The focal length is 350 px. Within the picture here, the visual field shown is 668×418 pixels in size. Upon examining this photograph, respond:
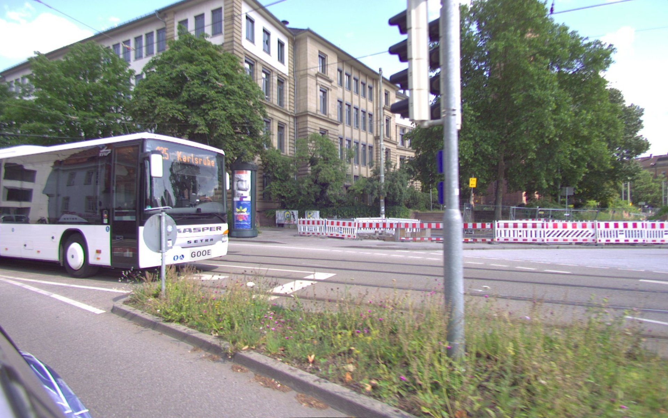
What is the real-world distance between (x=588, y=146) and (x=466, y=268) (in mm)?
26179

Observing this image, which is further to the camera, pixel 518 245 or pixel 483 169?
pixel 483 169

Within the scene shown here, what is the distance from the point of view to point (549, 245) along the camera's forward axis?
15.2 meters

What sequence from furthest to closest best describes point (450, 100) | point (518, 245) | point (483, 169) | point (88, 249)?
point (483, 169), point (518, 245), point (88, 249), point (450, 100)

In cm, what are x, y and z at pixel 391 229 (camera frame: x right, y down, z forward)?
(402, 134, 2207)

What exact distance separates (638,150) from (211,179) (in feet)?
138

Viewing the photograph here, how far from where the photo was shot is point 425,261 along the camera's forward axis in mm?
9905

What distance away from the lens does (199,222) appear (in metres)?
8.09

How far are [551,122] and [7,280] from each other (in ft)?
97.3

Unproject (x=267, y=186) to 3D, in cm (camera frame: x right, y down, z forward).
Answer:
(-591, -201, 3351)

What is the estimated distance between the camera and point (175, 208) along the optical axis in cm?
760

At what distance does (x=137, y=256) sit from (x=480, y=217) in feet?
111

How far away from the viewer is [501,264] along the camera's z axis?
936cm

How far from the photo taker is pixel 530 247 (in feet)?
49.5

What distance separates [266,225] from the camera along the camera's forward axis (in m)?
30.5

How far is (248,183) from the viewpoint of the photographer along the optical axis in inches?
827

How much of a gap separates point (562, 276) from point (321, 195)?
22.9m

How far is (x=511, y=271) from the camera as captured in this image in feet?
26.9

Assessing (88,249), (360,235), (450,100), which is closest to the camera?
(450,100)

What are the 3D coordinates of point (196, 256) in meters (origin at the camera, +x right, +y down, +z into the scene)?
(-3.04, 1.08, 7.97)

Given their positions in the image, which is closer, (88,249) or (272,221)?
(88,249)

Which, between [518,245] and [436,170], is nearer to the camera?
[518,245]

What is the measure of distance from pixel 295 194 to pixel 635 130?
1410 inches
